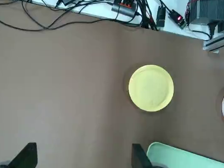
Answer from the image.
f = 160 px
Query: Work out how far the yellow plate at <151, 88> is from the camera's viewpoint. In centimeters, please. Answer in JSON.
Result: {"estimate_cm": 65.6}
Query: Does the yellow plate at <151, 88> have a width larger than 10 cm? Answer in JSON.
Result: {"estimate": true}
